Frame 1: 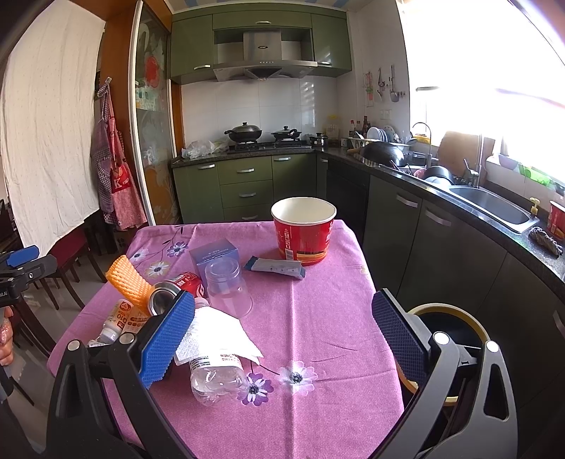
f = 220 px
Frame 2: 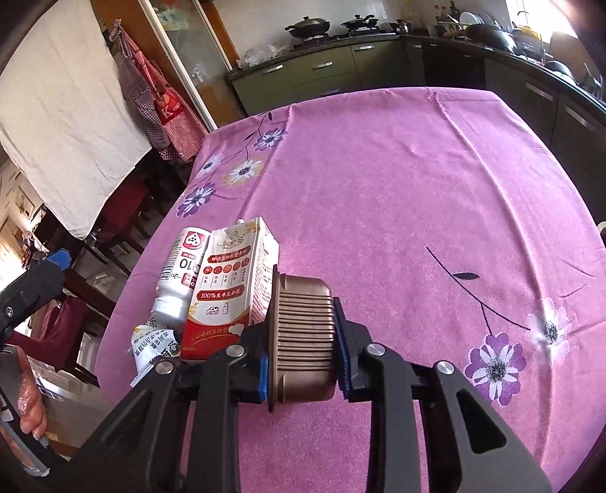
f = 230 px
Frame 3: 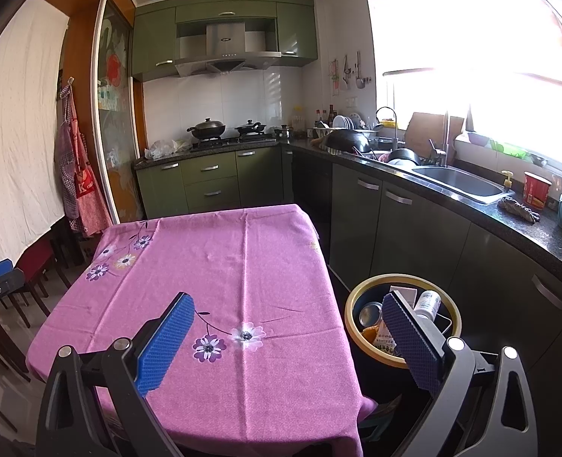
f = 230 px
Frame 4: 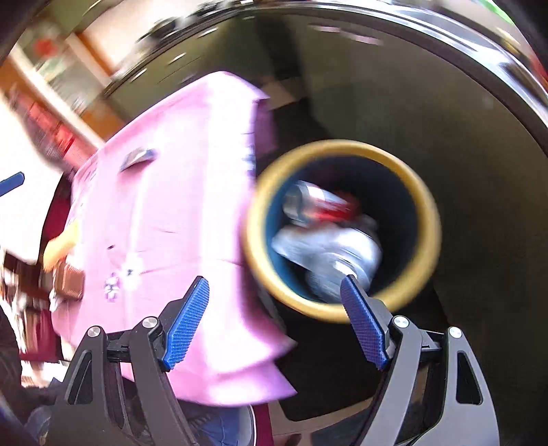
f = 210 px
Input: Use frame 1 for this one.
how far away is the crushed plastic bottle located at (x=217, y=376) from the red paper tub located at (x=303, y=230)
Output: 0.9 ft
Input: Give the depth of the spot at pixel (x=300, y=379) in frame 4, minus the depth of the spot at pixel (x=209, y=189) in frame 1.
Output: -3.8 ft
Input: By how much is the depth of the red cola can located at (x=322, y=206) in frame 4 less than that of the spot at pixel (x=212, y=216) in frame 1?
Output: 5.4 ft
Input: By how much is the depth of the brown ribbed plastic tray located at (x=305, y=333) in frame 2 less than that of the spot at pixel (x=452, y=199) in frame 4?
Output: 0.9 ft
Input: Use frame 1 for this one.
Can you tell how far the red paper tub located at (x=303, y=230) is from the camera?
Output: 1.3 ft
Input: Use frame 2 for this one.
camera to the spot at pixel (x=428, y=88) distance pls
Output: 1.0 ft
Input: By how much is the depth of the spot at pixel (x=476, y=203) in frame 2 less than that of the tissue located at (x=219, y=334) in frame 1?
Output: 0.2 ft
